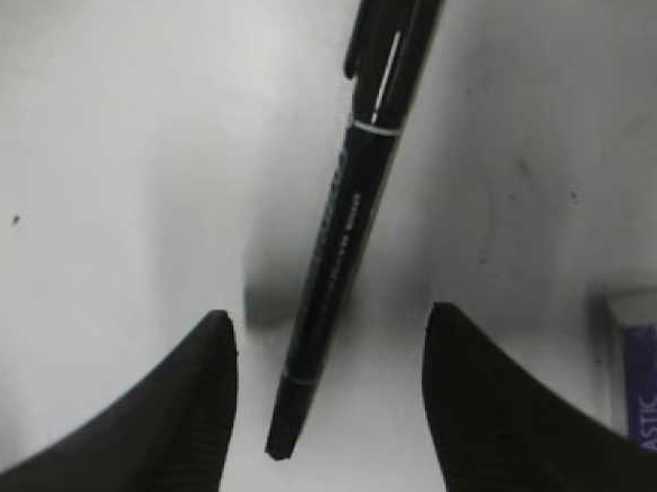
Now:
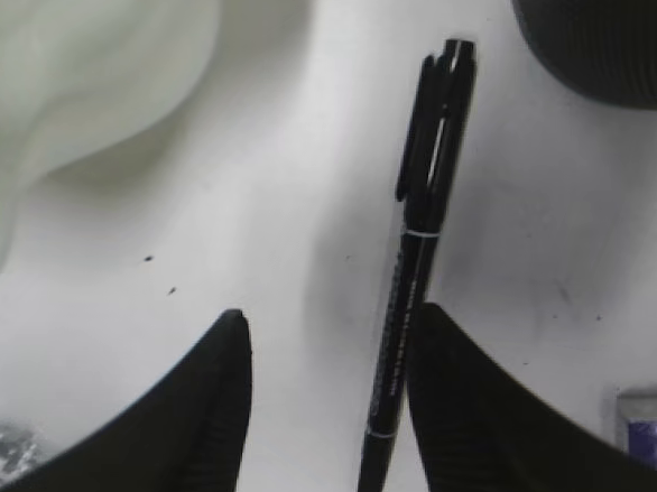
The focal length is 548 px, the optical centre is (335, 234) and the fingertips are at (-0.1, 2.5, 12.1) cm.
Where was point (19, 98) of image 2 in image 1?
out of view
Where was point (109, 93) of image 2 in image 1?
out of view
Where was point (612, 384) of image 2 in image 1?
[598, 280]
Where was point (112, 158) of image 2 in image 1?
out of view
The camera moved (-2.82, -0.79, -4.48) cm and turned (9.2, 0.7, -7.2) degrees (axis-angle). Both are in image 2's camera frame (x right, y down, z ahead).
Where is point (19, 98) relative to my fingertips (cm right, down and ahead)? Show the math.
Match in image 1: out of view, so can't triangulate
Estimated depth ≈ 16.8 cm
Right of the camera = (x − centre x) × depth / focal length = (19 − 335) × 16.8 / 548 = -9.7 cm
Down from the camera = (y − centre y) × depth / focal length = (98 − 234) × 16.8 / 548 = -4.2 cm
Offset = (right, down, depth) − fingertips = (-9.7, -4.2, 16.8) − (-0.1, 2.5, 12.1) = (-9.6, -6.7, 4.7) cm
If I closed now, would that point be between the fingertips? no
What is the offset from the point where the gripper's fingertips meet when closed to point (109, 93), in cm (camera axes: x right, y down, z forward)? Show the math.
Match in image 1: out of view, so can't triangulate
Estimated depth ≈ 16.1 cm
Right of the camera = (x − centre x) × depth / focal length = (109 − 335) × 16.1 / 548 = -6.6 cm
Down from the camera = (y − centre y) × depth / focal length = (93 − 234) × 16.1 / 548 = -4.1 cm
Offset = (right, down, depth) − fingertips = (-6.6, -4.1, 16.1) − (-0.1, 2.5, 12.1) = (-6.5, -6.6, 4.0) cm
If I closed now, would that point be between the fingertips? no
